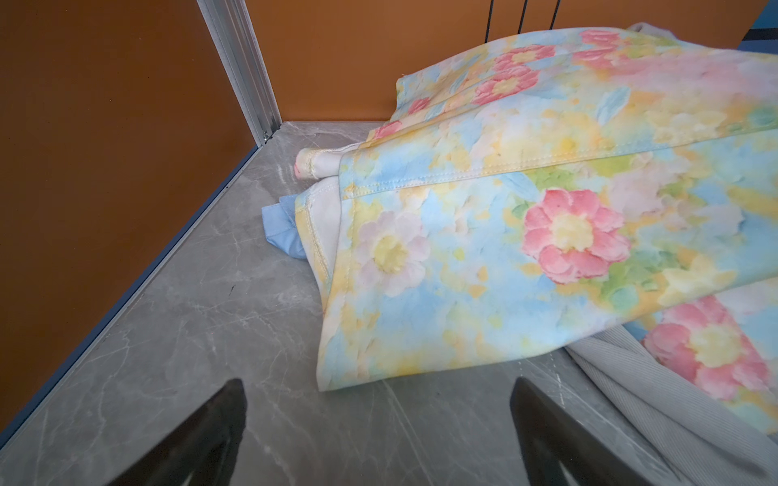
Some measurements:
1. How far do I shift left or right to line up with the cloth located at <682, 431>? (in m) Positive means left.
-0.137
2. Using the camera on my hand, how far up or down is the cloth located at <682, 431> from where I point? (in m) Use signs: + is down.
0.040
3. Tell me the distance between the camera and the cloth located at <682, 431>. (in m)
0.123
